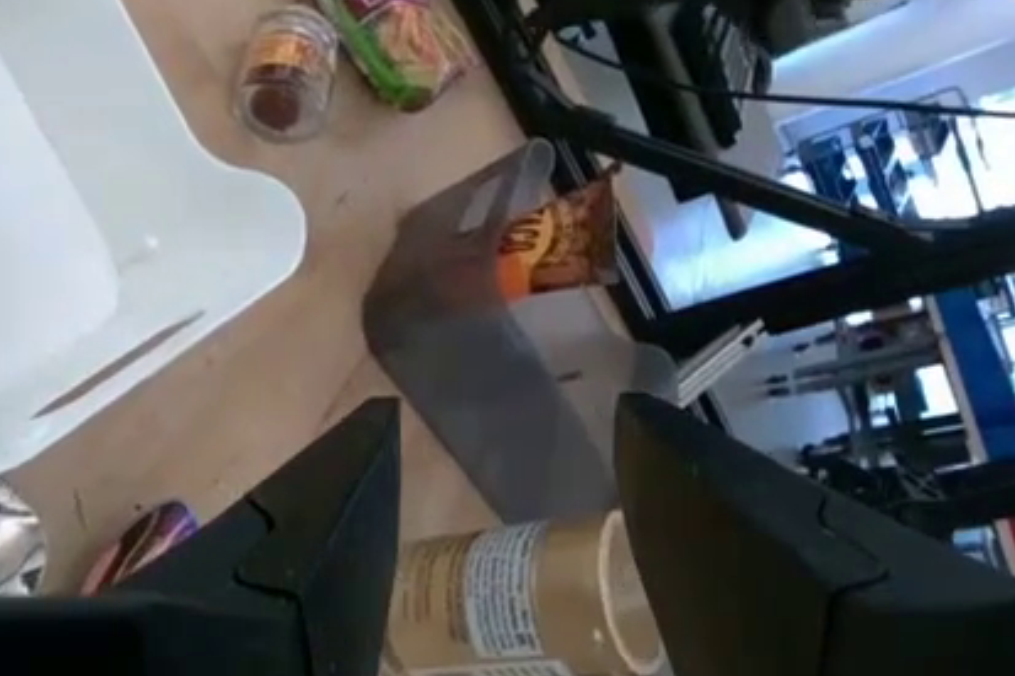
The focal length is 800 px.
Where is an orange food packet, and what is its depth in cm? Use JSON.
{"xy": [556, 244], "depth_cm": 35.5}
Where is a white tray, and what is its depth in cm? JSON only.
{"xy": [104, 239], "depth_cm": 27.2}
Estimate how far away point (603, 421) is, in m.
0.507
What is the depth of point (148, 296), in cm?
26.2
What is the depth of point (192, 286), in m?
0.248
